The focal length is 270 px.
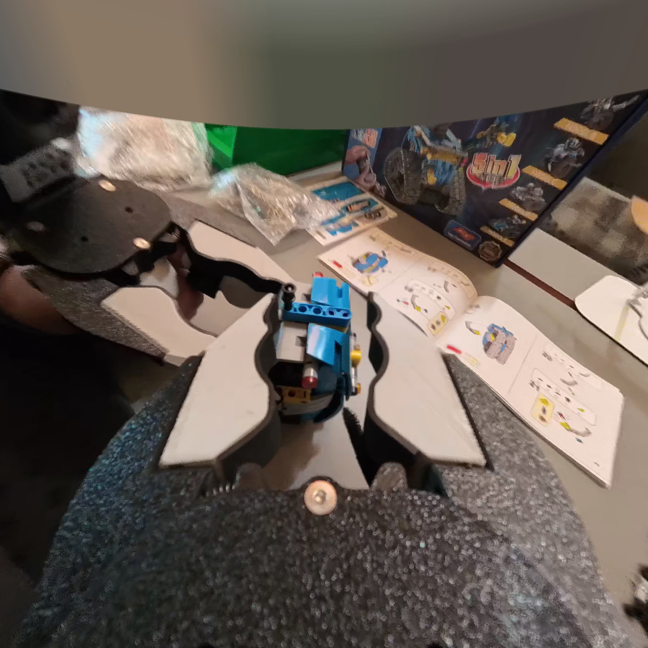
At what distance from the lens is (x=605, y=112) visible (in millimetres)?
259

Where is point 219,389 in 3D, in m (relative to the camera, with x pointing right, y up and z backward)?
(-0.030, -0.019, -0.079)

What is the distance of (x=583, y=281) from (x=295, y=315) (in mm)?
521

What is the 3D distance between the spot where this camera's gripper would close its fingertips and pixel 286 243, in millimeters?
241

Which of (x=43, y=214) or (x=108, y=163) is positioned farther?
(x=108, y=163)

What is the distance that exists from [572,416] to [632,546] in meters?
0.103

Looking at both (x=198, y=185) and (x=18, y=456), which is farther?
(x=198, y=185)

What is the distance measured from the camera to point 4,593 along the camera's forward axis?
137mm

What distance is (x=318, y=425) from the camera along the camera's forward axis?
0.233 metres

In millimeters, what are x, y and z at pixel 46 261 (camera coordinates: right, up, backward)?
(-131, 29, -128)

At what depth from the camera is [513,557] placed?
4.4 centimetres

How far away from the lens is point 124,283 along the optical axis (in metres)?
0.154

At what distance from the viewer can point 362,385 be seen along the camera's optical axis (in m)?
0.263

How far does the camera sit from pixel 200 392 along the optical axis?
79 millimetres

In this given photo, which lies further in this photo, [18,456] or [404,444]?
[18,456]

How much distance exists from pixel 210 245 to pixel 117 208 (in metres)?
0.051

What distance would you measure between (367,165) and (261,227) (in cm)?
24.5

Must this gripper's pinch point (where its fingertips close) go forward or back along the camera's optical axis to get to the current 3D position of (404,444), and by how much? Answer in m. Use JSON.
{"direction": "back", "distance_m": 0.087}

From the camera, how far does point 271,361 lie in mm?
108

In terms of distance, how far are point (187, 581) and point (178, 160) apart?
469 millimetres

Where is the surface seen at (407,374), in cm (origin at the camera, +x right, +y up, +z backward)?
(2.6, -1.6, -8.4)

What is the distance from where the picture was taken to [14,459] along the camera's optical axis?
0.555ft

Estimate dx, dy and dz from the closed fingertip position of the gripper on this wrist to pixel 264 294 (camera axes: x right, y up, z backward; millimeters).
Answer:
(-43, 7, -49)

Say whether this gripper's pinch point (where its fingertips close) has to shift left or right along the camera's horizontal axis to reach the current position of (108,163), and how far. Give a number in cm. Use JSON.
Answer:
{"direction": "left", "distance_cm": 28.6}

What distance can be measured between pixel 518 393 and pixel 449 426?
0.274m

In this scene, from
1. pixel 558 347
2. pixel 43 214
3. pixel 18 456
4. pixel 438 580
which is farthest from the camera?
pixel 558 347

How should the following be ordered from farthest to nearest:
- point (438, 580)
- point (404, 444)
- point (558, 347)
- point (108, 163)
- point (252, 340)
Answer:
1. point (108, 163)
2. point (558, 347)
3. point (252, 340)
4. point (404, 444)
5. point (438, 580)
